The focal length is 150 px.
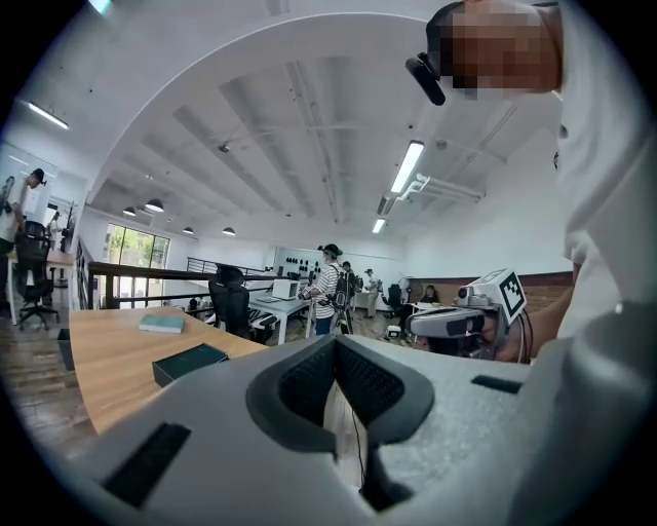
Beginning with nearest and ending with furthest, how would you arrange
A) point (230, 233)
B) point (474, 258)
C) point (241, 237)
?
point (474, 258), point (230, 233), point (241, 237)

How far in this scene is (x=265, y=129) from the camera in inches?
88.89

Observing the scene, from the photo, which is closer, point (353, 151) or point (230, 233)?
point (353, 151)

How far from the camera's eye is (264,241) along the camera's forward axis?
19.717 ft

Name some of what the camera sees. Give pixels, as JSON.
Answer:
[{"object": "teal book", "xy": [162, 324]}, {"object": "container", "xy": [190, 363]}]

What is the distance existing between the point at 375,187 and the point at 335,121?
202.1 centimetres

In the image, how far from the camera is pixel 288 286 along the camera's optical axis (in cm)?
208.4

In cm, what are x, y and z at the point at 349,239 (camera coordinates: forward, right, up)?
(593.7, 74.3, 77.0)

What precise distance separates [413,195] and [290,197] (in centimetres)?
390.4

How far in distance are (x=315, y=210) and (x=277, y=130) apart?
3.991 metres

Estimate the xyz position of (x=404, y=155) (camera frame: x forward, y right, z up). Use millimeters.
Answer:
(1757, 1014, 1418)

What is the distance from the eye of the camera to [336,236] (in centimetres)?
597.4

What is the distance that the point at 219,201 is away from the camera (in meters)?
5.241

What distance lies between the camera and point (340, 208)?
4.979m

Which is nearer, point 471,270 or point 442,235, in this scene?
point 471,270

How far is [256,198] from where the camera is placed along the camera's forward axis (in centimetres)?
524.8

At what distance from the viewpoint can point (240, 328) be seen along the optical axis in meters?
1.195

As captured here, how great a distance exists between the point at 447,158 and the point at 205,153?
5221 millimetres
